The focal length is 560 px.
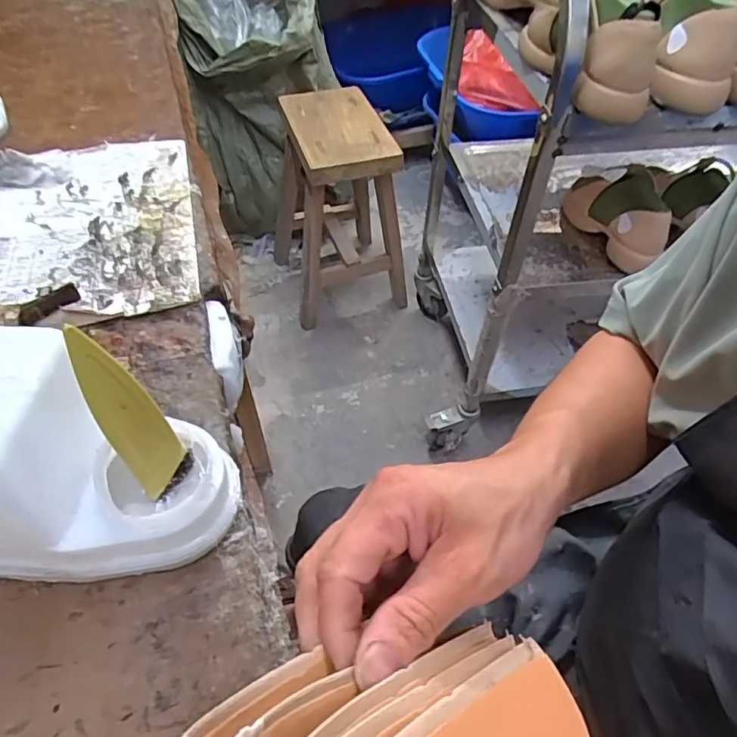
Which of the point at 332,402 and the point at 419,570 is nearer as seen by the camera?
the point at 419,570

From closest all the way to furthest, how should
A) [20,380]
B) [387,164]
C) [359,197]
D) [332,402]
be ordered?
1. [20,380]
2. [387,164]
3. [332,402]
4. [359,197]

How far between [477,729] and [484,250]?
125.5 cm

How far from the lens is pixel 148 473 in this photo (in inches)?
13.20

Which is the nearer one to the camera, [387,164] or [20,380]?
[20,380]

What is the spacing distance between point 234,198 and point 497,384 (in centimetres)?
89.5

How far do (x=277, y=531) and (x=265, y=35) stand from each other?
1.143 m

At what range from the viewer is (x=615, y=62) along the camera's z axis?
1.939 ft

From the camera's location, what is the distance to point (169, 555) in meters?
0.338

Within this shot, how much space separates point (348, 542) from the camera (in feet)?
0.700

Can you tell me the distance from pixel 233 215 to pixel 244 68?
37.2cm

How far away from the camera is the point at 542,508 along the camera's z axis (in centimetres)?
24.0

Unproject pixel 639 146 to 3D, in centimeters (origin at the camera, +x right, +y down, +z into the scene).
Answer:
(34.8, -28.5, 71.4)

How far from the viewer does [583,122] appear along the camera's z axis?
67.4 centimetres

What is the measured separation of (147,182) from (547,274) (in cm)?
60.6

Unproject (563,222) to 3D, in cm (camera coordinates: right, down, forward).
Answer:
(36.0, -27.1, 102.9)

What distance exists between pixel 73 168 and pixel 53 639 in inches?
19.70

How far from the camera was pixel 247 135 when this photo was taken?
1409mm

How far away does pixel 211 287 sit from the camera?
0.505 meters

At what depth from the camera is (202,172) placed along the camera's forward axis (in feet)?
2.449

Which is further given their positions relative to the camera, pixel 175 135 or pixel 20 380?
pixel 175 135

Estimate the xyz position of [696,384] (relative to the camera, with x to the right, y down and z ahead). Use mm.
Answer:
(171, 8, 289)

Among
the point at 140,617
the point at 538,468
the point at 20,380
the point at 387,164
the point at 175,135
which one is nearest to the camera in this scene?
the point at 538,468
